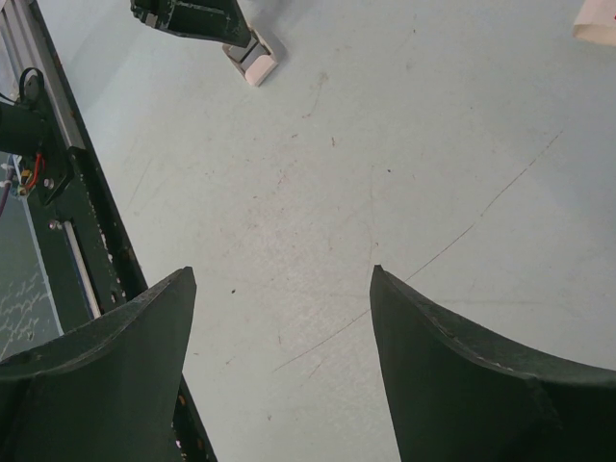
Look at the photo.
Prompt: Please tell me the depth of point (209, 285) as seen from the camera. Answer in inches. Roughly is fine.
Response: 15 inches

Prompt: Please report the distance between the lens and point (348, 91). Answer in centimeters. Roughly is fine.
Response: 33 centimeters

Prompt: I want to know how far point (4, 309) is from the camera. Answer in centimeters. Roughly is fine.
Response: 56 centimeters

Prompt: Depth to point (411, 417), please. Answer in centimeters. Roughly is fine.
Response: 10 centimeters

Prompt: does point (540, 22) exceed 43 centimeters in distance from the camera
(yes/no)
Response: no

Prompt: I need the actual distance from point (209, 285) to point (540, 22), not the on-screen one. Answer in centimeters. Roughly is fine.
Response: 32 centimeters

